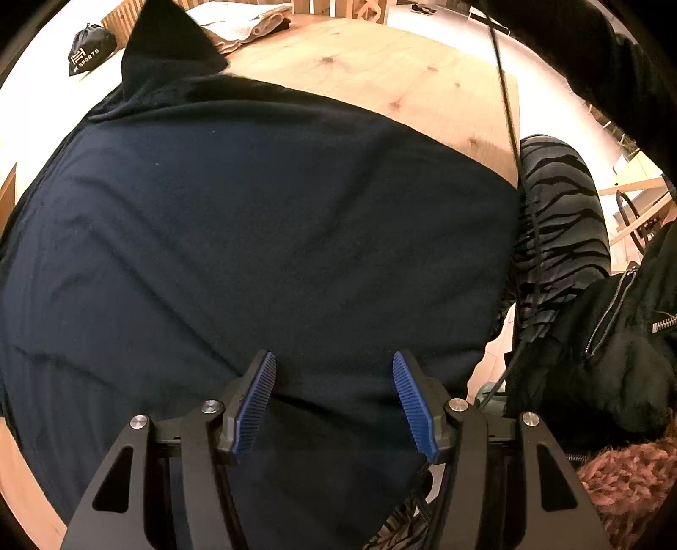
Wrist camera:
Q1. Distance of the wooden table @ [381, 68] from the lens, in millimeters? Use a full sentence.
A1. Along the camera's viewing axis, the wooden table @ [381, 68] is 211 mm out.

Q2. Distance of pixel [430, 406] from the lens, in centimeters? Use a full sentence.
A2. The distance between the lens and pixel [430, 406] is 7.5 cm.

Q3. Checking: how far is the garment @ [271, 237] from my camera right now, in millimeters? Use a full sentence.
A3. The distance between the lens and the garment @ [271, 237] is 145 mm.

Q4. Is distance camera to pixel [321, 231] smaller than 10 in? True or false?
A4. true

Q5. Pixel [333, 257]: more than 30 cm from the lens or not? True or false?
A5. false

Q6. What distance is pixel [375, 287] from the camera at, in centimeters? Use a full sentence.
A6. From the viewpoint of this photo, pixel [375, 287] is 13.5 cm away.

